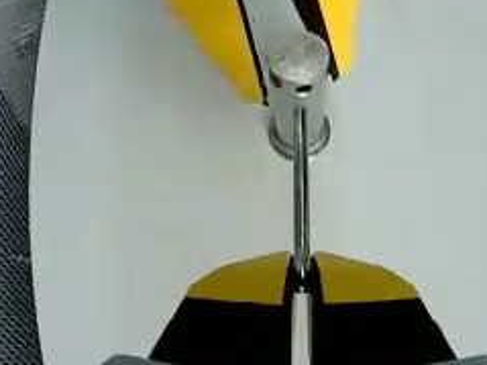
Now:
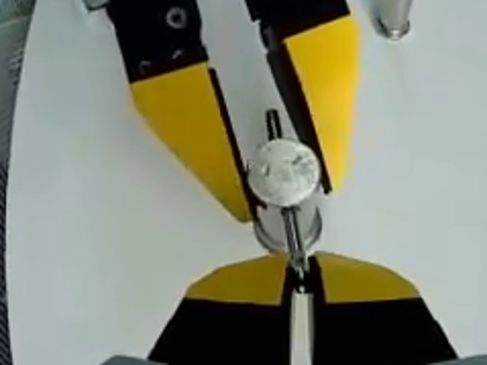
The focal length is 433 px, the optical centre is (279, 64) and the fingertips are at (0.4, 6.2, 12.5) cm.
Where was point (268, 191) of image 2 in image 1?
[282, 71]
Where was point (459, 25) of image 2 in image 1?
out of view
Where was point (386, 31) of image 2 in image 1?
out of view
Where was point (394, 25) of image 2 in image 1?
out of view
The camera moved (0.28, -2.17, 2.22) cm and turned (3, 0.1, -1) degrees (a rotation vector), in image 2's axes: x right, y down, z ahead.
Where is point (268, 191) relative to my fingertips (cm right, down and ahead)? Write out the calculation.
Match in image 1: (282, 71)
Lens distortion: small
Corrected for the turn = (282, 71) rotated by (-3, -0.1, 1) degrees = (281, 94)
Shift in y = 94 - 191 = -97 px
Pixels from centre = 94 - 64 = 30 px
Depth = (focal length * move down - pixels from centre * move ahead) / shift = (433 * (-2.17) - 30 * 2.22) / (-97) = (-939.61 - 66.6) / (-97) = -1006.21 / (-97) = 10.4 cm
Right of the camera = (x - centre x) * depth / focal length = (268 - 279) * 10.4 / 433 = -0.3 cm
Down from the camera = (y - centre y) * depth / focal length = (191 - 64) * 10.4 / 433 = 3.1 cm
Offset = (right, down, depth) - fingertips = (-0.3, 3.1, 10.4) - (0.4, 6.2, 12.5) = (-0.7, -3.1, -2.1) cm
If I closed now, would that point be between the fingertips? no
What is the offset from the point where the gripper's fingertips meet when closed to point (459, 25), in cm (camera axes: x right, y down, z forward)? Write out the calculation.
Match in image 1: out of view, so can't triangulate
Depth: about 21.7 cm
Right of the camera: about 9.6 cm
Down from the camera: about -2.1 cm
Offset = (right, down, depth) - fingertips = (9.6, -2.1, 21.7) - (0.4, 6.2, 12.5) = (9.2, -8.3, 9.2) cm
If I closed now, would that point be between the fingertips? no
